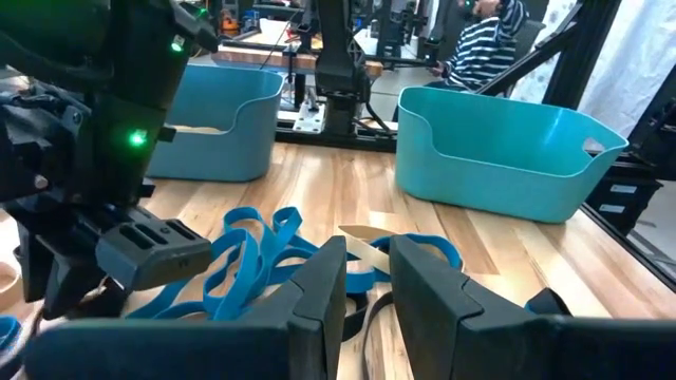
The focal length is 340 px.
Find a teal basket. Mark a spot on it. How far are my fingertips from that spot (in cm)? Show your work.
Where the fingertips would meet: at (372, 253), depth: about 11.0 cm
Teal basket: at (463, 169), depth: about 43.0 cm
Ahead = object depth - fingertip depth = 43.0 - 11.0 = 32.0 cm
Right of the fingertips: about 14.4 cm
Down from the fingertips: about -4.9 cm
Total distance = sqrt(ahead^2 + right^2 + down^2) = sqrt(32.0^2 + 14.4^2 + (-4.9)^2) = 35.4 cm
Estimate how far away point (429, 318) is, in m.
0.072
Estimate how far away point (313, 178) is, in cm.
50.1
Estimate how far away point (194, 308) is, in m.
0.264
